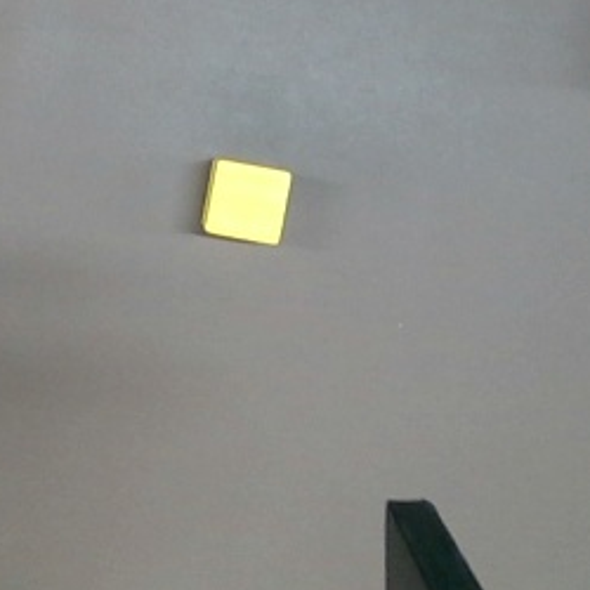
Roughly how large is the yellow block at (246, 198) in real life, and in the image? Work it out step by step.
True size ≈ 5.0 cm
Edges: (240, 240), (252, 165)
Size in the image = √((252 - 240)² + (240 - 165)²) = 76 px
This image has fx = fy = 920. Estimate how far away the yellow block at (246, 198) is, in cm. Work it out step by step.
Distance from the camera = focal length × true size / size in the image = 920 × 5.0 / 76 = 60.5 cm
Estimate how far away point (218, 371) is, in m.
0.653
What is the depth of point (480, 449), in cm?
65.9
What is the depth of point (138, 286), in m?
0.649
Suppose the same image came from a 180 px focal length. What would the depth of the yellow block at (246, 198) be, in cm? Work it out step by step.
Distance from the camera = focal length × true size / size in the image = 180 × 5.0 / 76 = 11.8 cm
